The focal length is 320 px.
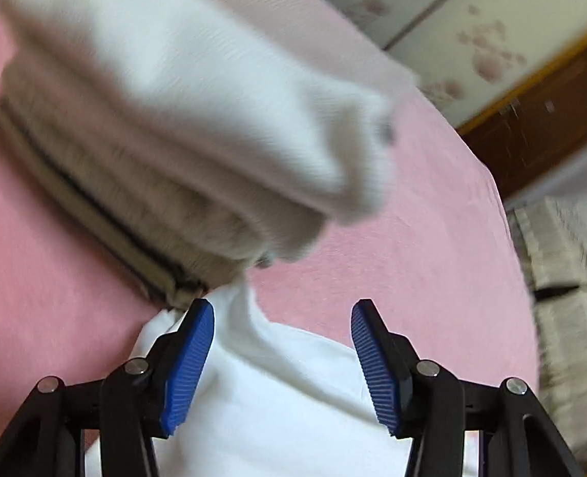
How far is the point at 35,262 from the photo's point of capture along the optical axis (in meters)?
0.14

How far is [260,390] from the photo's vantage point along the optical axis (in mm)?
186

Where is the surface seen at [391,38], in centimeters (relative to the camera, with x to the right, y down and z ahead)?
(61.2, -121.3, 158.1)

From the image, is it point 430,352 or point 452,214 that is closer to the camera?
point 430,352

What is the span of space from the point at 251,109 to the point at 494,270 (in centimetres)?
74.4

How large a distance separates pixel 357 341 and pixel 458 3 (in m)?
2.07

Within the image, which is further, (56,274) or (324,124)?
(56,274)

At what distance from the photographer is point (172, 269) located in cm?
18.9

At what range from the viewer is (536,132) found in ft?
6.79

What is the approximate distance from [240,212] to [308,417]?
15.5 centimetres

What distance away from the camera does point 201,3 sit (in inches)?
4.97

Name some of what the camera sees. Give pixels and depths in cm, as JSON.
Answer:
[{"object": "white T-shirt", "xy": [281, 432], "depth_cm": 18.2}]

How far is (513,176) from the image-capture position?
7.910 feet

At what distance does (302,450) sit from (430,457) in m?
0.17

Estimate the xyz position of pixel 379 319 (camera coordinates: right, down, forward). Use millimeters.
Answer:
(29, 27, 101)

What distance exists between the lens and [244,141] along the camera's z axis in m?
0.12

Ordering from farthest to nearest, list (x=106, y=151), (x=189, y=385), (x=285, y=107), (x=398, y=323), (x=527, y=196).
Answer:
(x=527, y=196), (x=398, y=323), (x=106, y=151), (x=285, y=107), (x=189, y=385)

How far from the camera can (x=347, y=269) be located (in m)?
0.32
